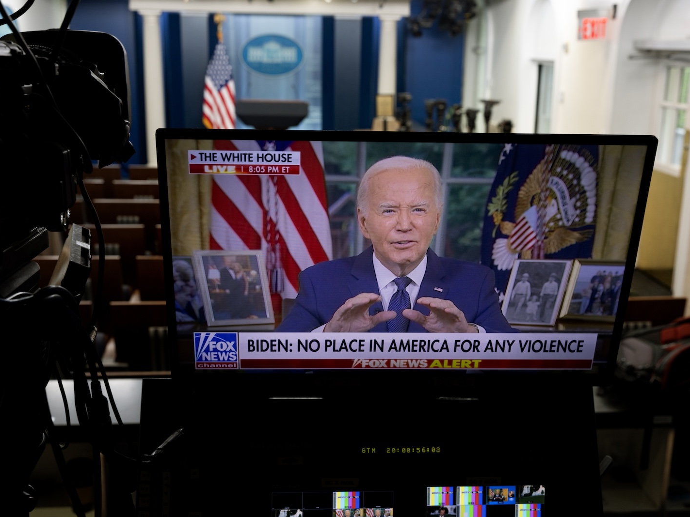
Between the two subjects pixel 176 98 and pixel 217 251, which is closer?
pixel 217 251

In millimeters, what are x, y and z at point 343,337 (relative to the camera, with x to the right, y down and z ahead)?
(-4, 154, 1331)

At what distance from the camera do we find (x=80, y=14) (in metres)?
12.1

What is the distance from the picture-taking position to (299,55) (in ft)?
42.1

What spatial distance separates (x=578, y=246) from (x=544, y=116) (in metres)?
10.2

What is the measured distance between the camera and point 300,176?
124 cm

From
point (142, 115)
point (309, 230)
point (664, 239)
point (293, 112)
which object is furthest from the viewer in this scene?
point (142, 115)

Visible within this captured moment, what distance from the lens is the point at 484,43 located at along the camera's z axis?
13204 millimetres

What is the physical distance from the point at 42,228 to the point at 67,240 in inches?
2.4

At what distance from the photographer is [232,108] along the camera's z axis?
11369mm

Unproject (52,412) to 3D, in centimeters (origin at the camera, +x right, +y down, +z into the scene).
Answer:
(-82, 43, 191)

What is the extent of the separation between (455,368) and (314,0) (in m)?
10.5

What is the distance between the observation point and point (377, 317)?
1.32 meters

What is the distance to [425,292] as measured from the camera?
132 centimetres

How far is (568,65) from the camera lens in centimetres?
878

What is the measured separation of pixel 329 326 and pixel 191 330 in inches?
10.5

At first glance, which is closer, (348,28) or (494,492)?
(494,492)

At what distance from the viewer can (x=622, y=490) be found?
8.30 feet

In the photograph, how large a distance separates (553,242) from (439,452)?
474 mm

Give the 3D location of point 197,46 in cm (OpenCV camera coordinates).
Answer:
(-269, -386, 1244)

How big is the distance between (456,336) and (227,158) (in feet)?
1.82

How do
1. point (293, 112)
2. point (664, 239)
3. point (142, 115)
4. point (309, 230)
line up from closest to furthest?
point (309, 230) < point (664, 239) < point (293, 112) < point (142, 115)

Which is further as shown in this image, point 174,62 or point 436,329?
point 174,62
